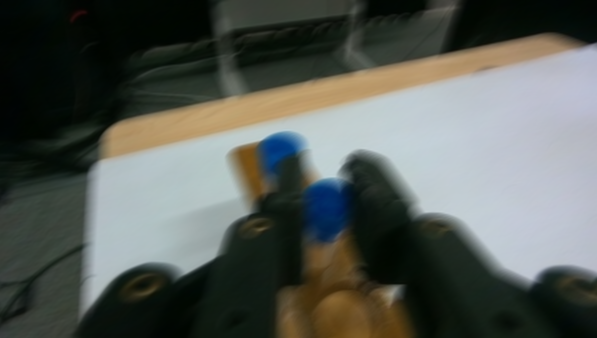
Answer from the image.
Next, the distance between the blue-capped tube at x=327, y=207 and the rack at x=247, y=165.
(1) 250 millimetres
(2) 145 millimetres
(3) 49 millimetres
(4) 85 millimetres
(4) 85 millimetres
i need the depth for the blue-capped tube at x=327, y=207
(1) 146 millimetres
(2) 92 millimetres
(2) 92 millimetres
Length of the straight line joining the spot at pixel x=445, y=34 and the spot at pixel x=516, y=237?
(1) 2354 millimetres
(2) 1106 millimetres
(1) 2354 millimetres
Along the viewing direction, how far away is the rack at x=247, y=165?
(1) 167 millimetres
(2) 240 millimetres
(1) 167 millimetres
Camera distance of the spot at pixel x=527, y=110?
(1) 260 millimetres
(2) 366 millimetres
(2) 366 millimetres
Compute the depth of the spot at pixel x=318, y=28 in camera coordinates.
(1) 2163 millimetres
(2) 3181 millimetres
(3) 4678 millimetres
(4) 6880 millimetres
(1) 2163 millimetres
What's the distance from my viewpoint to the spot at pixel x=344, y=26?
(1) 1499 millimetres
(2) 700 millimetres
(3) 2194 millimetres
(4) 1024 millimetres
(3) 2194 millimetres
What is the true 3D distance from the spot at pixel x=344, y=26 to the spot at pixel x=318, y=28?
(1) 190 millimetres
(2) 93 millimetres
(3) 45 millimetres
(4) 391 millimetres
(1) 190 millimetres
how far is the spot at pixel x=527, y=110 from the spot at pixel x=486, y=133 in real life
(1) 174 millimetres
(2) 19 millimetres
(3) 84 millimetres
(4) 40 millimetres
(3) 84 millimetres
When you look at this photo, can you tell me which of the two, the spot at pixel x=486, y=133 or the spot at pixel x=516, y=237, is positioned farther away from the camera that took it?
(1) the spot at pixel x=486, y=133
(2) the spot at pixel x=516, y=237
(1) the spot at pixel x=486, y=133
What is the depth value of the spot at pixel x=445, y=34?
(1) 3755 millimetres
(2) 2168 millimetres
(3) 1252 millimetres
(2) 2168 millimetres
